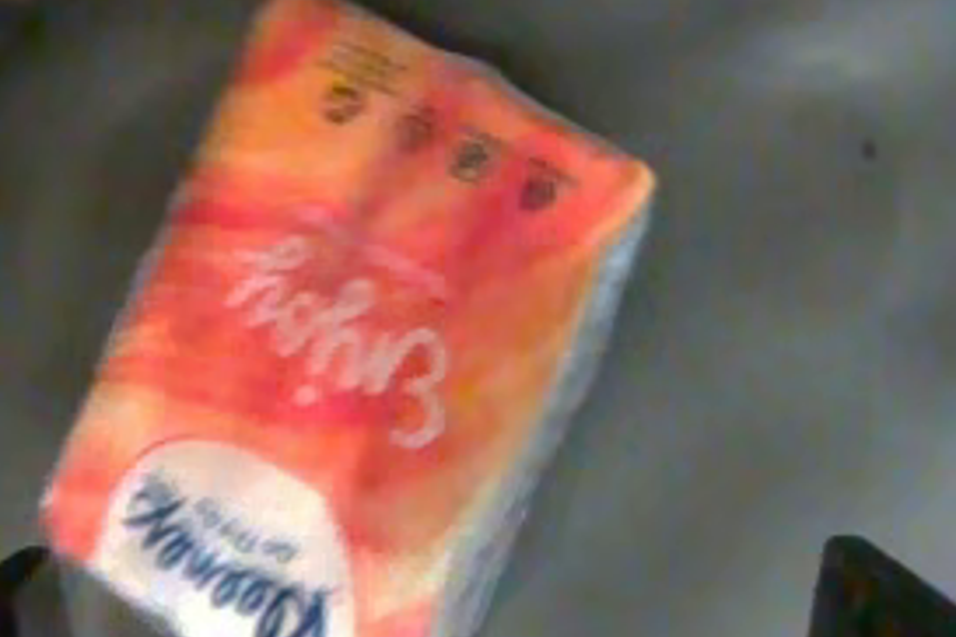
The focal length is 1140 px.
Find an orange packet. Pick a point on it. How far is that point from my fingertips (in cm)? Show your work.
Where the fingertips would meet: pixel (436, 607), depth ≈ 9.5 cm
Orange packet: pixel (362, 323), depth ≈ 12.9 cm
Forward = object depth − fingertip depth = 12.9 − 9.5 = 3.4 cm
Right of the fingertips ≈ -0.9 cm
Down from the fingertips ≈ -2.0 cm
Total distance = √(forward² + right² + down²) = √(3.4² + (-0.9)² + (-2.0)²) = 4.0 cm
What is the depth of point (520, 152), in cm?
12.8
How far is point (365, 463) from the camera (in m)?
0.127
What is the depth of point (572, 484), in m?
0.147
